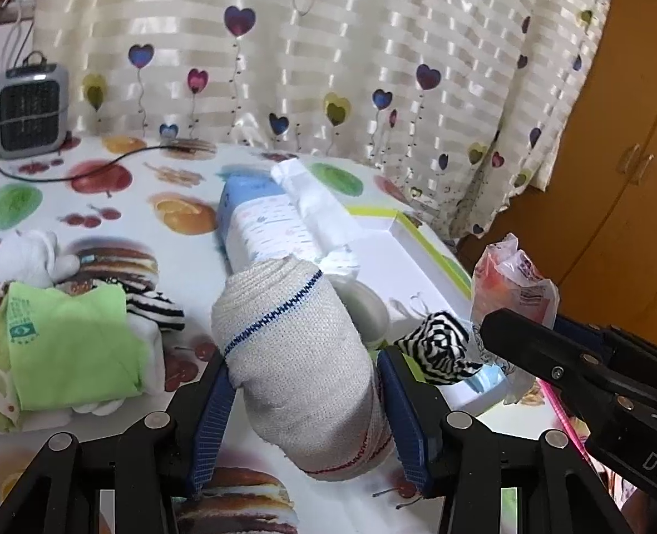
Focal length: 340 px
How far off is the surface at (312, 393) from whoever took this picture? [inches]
3.7 in
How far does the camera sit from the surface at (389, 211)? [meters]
0.456 m
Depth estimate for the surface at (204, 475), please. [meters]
0.069 m
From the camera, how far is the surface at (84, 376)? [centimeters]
14.3 cm
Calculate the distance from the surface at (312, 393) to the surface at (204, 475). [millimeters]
39 mm
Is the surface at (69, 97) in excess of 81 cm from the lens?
no
